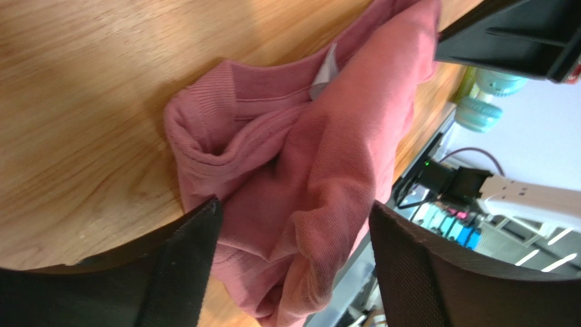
Tell me how far into the scene the white neck label at (324,71) sits, measured from the camera. In centimeters, please. A rough figure will do. Just the number.
=> 16
What's the depth of the spot at pixel (401,311) in this frame in centimeters? A rough figure will do. Just the number.
=> 10
Tell me: the spot at pixel (91,135) or the spot at pixel (331,144), which is nearer the camera?
=> spot at pixel (91,135)
Say the depth of the spot at pixel (177,165). In centimeters, please. A rough figure will do. Just the number.
=> 13
Let me know the depth of the spot at pixel (345,184). In centimeters, please. A rough figure will do. Just the number.
=> 12
